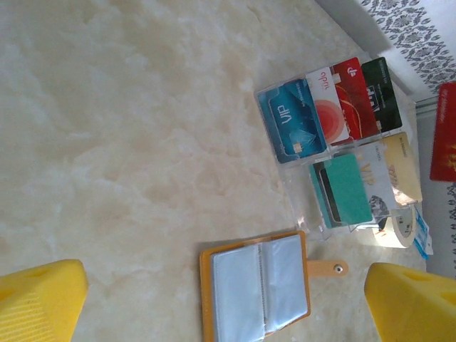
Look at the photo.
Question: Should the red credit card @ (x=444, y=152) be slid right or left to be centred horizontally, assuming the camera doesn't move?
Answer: left

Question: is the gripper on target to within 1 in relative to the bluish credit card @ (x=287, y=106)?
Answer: no

